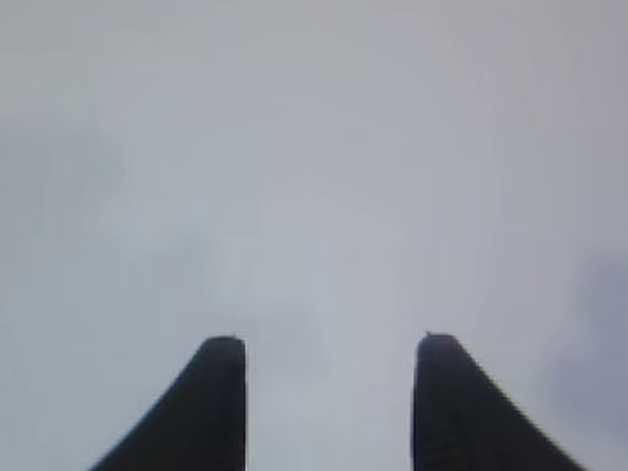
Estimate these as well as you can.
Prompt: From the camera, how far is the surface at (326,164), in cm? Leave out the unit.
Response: 33.5

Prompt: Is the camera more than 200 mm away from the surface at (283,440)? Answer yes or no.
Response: Yes.

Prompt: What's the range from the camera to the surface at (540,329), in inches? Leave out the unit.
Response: 11.8

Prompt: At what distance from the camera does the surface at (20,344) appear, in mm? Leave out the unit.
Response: 339

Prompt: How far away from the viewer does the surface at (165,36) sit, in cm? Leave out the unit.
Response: 36.7

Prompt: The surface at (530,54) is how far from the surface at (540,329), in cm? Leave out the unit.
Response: 11.4

